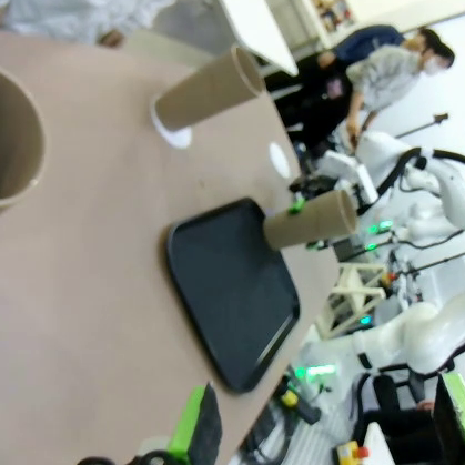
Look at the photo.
need width of the cup at 329,215
Measure in m. A rough figure will do. Tell me briefly. -> The cup at 329,215: about 0.07 metres.
how big is the cup at 329,215 lengthwise
Measure in m. A rough figure will do. Tell me briefly. -> Around 0.18 metres long.
What distance separates the cup at 329,215 from the camera? Measure in m. A rough figure will do. Tell me briefly. -> Depth: 0.71 metres.
